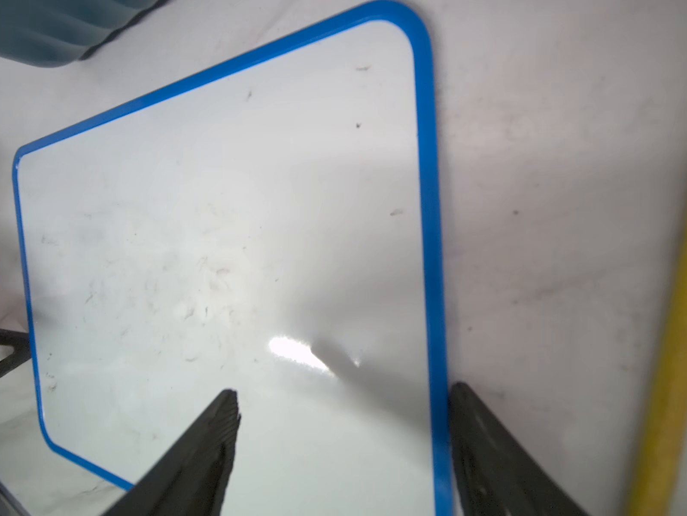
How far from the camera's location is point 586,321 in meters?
0.087

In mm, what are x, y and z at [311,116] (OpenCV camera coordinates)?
(-13, -53, 114)

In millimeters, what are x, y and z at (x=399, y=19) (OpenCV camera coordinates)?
(19, -77, 98)

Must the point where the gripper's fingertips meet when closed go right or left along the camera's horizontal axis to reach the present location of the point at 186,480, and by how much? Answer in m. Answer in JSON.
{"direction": "left", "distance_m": 0.036}

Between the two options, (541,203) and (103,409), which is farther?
(103,409)

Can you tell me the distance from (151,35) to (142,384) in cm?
18.1

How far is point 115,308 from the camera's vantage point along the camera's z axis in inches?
6.88

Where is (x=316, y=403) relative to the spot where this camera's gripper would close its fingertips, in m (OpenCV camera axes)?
(-0.010, 0.010, 0.028)

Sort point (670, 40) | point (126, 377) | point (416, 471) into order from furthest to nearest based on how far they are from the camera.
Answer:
point (126, 377)
point (416, 471)
point (670, 40)

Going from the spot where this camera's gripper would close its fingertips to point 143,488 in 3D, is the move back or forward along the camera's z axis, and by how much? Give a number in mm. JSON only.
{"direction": "back", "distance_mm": 36}

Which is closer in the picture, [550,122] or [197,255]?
[550,122]

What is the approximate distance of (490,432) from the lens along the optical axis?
75 mm

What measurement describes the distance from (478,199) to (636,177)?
3.9cm

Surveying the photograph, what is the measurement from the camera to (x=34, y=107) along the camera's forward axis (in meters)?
0.196

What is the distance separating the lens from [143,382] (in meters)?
0.169

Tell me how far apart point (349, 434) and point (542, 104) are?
12.8 centimetres

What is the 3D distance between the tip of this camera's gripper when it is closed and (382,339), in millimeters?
29

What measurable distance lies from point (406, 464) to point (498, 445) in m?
0.052

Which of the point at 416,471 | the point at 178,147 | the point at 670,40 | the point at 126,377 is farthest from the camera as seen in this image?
the point at 126,377

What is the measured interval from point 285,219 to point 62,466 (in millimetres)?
267

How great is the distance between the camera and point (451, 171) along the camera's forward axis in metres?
0.097

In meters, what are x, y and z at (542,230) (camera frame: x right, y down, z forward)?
(0.060, -0.008, 0.089)

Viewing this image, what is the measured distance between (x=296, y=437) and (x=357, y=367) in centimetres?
4.6

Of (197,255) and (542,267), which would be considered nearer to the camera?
(542,267)

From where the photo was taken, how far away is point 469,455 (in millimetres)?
85

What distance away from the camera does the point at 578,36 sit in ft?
0.267

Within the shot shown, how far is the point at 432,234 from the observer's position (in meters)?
0.101
